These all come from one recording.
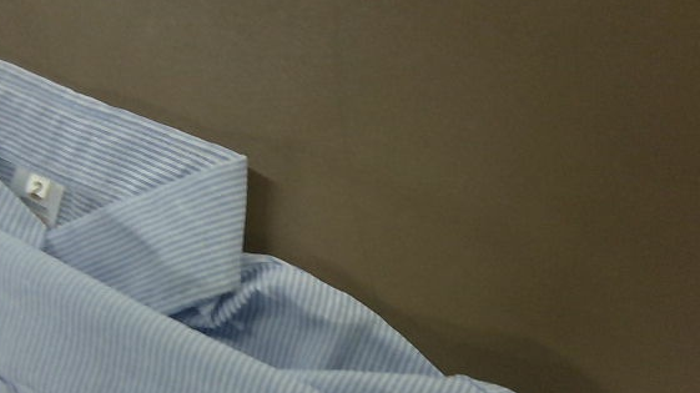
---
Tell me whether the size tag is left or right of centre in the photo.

left

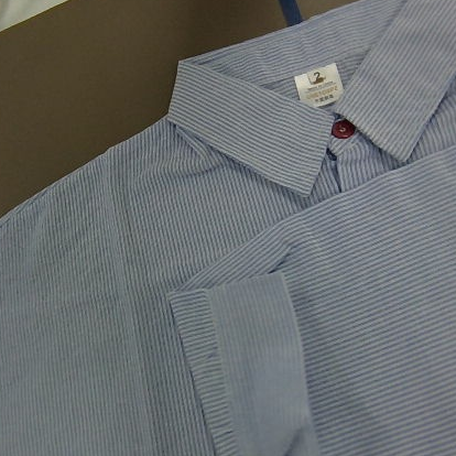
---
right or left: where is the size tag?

right

